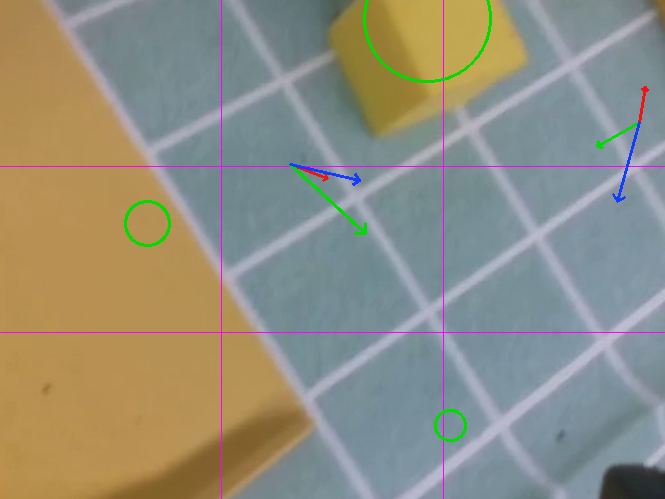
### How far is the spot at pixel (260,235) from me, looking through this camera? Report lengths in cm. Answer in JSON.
{"result_cm": 28.3}

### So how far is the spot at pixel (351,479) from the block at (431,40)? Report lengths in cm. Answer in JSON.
{"result_cm": 12.2}

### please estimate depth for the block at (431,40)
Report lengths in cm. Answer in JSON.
{"result_cm": 28.0}

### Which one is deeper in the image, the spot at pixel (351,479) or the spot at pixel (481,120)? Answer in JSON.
{"result": "spot at pixel (481,120)"}

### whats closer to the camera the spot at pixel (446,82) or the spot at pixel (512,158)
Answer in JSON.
{"result": "spot at pixel (446,82)"}

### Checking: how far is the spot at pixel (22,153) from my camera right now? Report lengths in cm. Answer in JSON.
{"result_cm": 26.2}

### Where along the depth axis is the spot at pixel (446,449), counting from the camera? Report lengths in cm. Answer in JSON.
{"result_cm": 28.9}

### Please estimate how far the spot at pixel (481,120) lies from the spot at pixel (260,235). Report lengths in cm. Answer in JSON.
{"result_cm": 8.6}

